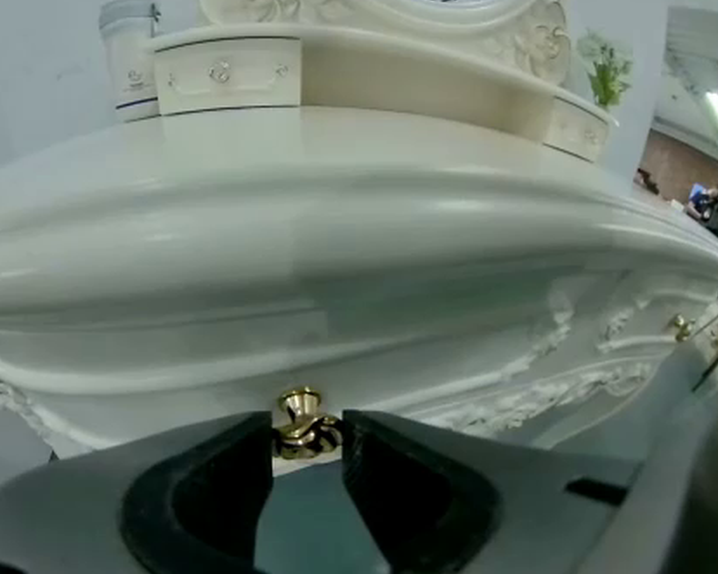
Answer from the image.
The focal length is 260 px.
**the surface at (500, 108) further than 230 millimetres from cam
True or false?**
true

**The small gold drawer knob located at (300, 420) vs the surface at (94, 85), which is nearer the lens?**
the small gold drawer knob located at (300, 420)

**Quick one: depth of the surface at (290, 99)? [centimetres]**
25.6 centimetres

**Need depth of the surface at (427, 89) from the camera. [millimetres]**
348 millimetres

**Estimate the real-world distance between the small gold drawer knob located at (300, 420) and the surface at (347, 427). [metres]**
0.020 metres

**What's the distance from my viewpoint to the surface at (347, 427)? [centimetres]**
9.4 centimetres

